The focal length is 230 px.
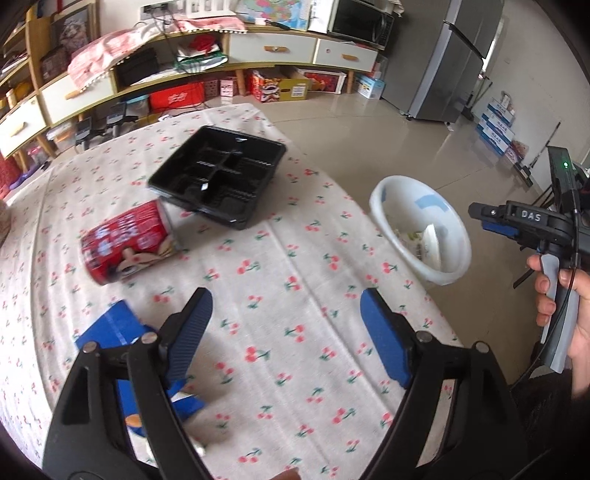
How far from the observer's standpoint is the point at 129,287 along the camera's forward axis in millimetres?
166

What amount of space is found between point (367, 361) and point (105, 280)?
0.23 metres

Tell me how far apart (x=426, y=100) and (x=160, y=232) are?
5.457 ft

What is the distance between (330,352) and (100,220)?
0.895 feet

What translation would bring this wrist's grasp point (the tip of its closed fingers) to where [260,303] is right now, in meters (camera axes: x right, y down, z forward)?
(-0.020, 0.023, 0.048)

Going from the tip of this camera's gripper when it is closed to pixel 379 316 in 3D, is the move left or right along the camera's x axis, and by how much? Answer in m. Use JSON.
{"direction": "right", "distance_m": 0.040}

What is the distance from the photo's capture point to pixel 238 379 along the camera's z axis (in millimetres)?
141

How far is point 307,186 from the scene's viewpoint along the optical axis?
26.7 centimetres

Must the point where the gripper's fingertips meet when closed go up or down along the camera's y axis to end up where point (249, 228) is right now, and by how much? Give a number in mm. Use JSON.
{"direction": "up", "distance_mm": 39}

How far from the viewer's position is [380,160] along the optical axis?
35.04 inches

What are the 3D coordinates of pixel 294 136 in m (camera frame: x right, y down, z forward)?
(0.037, -0.396, 0.879)

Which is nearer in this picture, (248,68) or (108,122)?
(108,122)

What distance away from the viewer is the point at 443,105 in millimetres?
1222

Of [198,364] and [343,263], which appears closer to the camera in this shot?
[198,364]

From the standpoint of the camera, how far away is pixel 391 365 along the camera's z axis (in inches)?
2.67

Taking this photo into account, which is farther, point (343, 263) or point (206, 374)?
point (343, 263)

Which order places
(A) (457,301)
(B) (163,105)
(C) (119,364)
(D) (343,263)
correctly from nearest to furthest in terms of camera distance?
(C) (119,364) < (D) (343,263) < (A) (457,301) < (B) (163,105)

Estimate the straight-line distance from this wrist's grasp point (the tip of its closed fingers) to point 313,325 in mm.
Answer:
64

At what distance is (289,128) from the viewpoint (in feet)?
2.99

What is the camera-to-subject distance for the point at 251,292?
18.3cm

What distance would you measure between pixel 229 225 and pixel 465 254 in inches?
13.26

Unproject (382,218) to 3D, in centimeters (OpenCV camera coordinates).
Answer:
(12.0, -1.7, 26.2)

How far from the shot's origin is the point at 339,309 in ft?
0.60

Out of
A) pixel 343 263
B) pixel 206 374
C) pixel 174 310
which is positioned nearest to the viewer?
pixel 206 374

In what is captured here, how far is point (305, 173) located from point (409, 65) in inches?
59.34

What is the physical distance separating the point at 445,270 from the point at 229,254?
1.072 ft

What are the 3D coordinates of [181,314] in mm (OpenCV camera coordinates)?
(-44, 35, 84)
